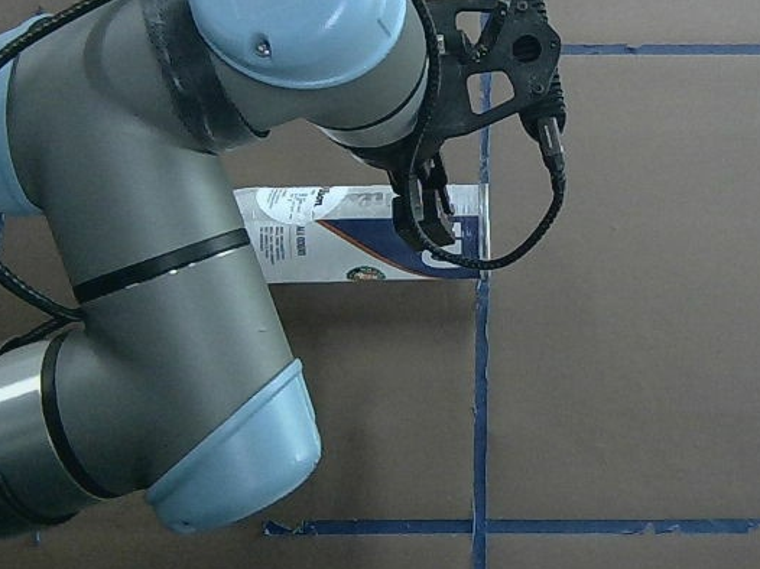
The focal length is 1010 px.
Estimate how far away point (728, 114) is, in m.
0.882
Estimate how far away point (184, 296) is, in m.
0.403
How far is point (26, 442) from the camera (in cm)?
40.5
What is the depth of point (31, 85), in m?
0.400
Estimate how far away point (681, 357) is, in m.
0.801
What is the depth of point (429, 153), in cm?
56.8
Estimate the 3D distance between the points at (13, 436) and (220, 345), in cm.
9.0
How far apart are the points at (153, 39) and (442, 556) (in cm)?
49.6
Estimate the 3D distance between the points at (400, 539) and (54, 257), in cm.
36.2
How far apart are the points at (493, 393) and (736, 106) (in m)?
0.327
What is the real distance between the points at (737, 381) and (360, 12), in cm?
52.8
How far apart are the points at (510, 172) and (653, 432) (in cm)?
24.2
